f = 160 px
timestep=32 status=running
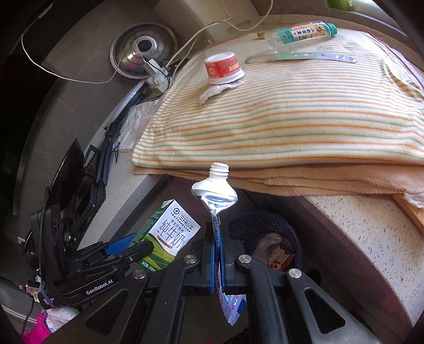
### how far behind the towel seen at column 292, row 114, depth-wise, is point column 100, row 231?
150 mm

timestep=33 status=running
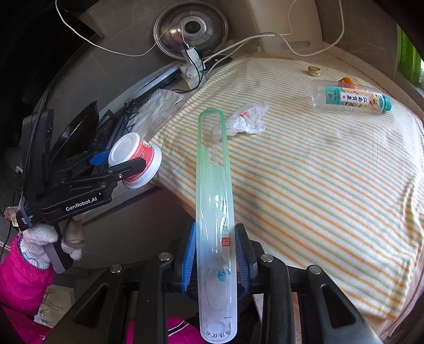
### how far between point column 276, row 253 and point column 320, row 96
254 mm

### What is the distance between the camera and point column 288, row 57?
341 mm

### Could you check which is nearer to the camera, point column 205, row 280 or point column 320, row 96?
Point column 205, row 280

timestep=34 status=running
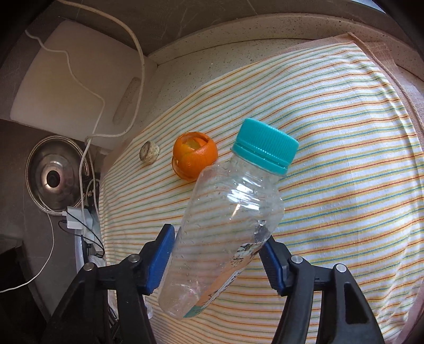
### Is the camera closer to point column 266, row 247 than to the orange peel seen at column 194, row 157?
Yes

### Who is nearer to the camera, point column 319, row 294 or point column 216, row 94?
Point column 319, row 294

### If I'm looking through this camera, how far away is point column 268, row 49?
178 mm

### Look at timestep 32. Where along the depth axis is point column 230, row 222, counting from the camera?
445 mm

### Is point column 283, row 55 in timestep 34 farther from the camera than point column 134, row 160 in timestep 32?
No

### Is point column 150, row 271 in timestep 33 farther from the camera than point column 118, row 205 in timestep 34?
No

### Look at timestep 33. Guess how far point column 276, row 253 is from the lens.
155 mm

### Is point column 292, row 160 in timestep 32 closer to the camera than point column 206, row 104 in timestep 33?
Yes

